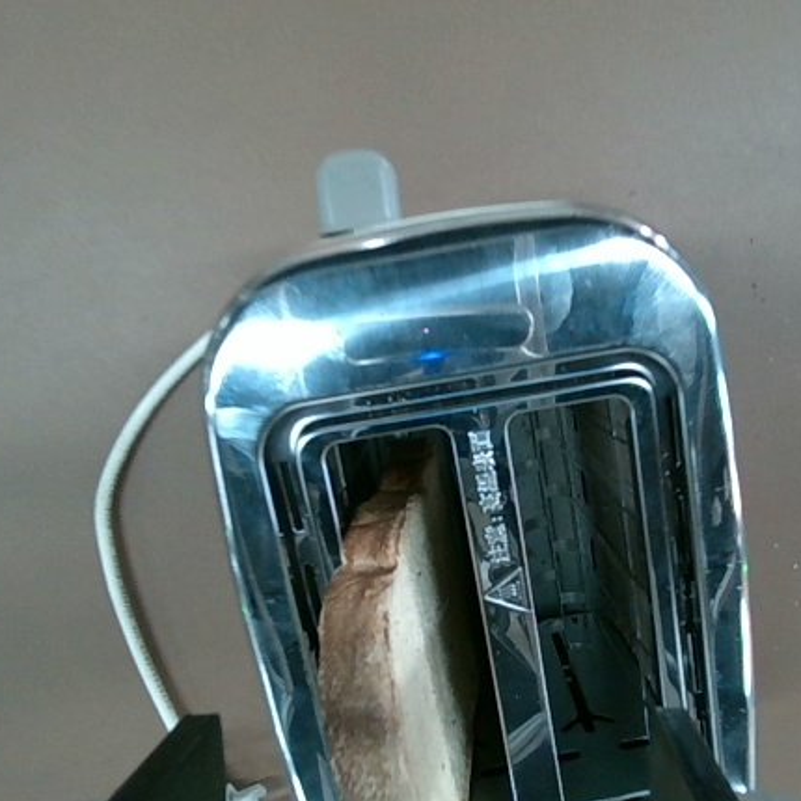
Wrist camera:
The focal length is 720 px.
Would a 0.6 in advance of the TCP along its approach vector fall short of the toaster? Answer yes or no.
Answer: yes
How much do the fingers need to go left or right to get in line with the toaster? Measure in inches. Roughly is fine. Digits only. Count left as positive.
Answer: -1
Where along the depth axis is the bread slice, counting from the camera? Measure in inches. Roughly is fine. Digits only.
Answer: 7
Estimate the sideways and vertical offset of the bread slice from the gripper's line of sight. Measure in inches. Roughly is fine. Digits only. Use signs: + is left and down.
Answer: 0, -1
